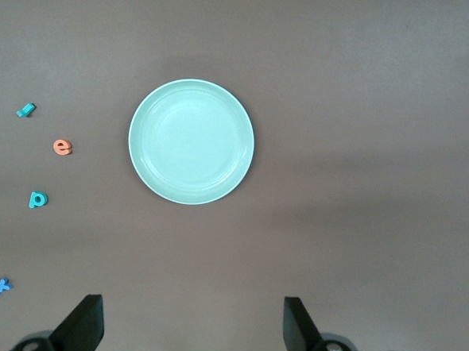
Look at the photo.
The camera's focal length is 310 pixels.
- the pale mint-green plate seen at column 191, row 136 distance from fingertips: 37.3 cm
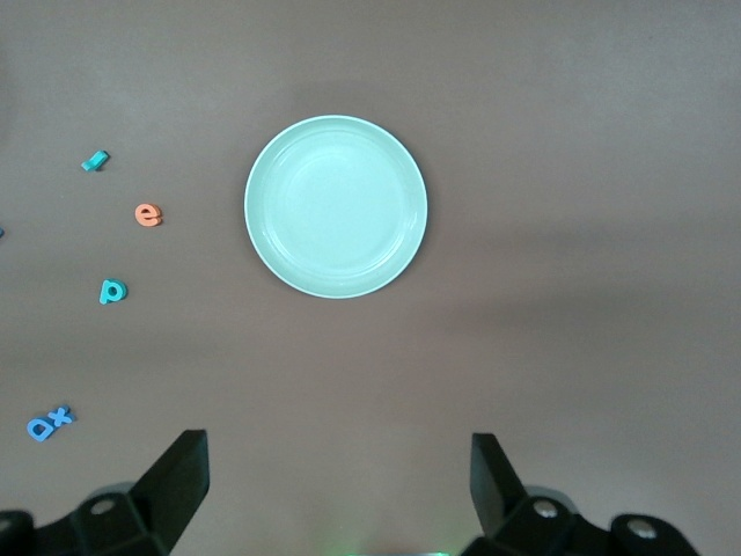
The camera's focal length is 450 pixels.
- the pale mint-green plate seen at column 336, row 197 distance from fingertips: 37.3 cm
